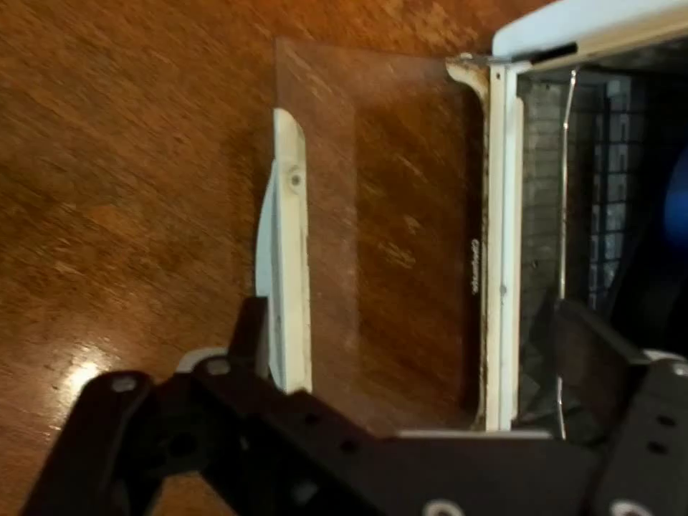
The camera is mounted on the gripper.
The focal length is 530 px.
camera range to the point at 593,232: 16.3 inches
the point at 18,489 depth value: 10.1 inches
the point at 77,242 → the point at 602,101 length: 14.7 inches
